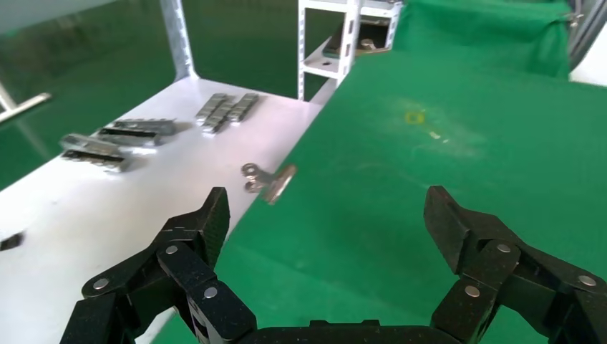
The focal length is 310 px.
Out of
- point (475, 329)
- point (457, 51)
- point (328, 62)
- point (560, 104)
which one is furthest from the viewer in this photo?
point (328, 62)

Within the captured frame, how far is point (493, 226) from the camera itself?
0.399ft

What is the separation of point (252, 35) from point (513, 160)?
2.468m

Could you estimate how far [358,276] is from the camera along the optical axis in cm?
31.1

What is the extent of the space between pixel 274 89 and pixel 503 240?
195.3cm

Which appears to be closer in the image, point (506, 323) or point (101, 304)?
point (101, 304)

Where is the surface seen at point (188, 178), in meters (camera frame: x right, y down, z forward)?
(-0.200, 0.005, 0.537)

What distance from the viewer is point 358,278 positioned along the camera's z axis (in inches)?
12.18

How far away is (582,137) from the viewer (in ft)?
1.617

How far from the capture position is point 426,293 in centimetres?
30.2

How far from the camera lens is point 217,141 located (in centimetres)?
61.9

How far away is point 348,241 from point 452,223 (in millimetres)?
218

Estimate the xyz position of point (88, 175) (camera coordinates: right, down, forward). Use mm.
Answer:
(-370, 0, 530)

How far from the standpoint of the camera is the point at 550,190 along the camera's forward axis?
16.26 inches

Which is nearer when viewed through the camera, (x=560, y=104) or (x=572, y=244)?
(x=572, y=244)

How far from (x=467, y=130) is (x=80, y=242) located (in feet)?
1.991

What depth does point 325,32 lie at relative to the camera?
8.047 feet

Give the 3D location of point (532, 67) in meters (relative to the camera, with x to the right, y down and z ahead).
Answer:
(0.799, -0.380, 1.078)

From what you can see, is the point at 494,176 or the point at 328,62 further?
the point at 328,62

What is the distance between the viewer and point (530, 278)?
0.099 metres

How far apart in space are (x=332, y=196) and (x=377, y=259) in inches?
3.91

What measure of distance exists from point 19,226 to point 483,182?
669 mm

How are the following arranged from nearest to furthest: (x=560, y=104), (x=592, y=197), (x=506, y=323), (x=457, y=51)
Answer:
(x=506, y=323)
(x=592, y=197)
(x=560, y=104)
(x=457, y=51)
